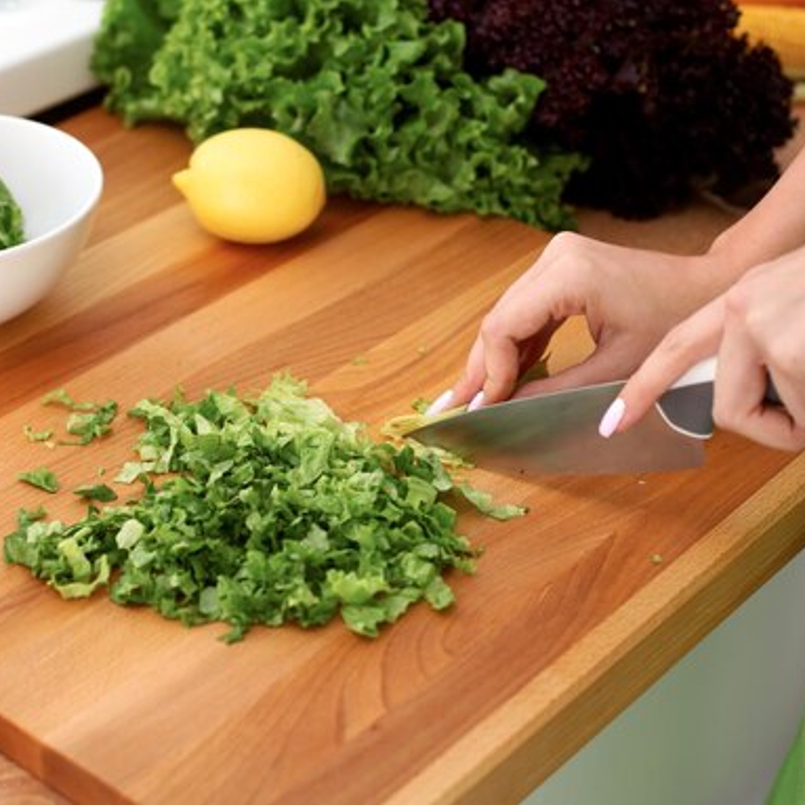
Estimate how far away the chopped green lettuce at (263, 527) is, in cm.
109.7
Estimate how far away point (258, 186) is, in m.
1.438
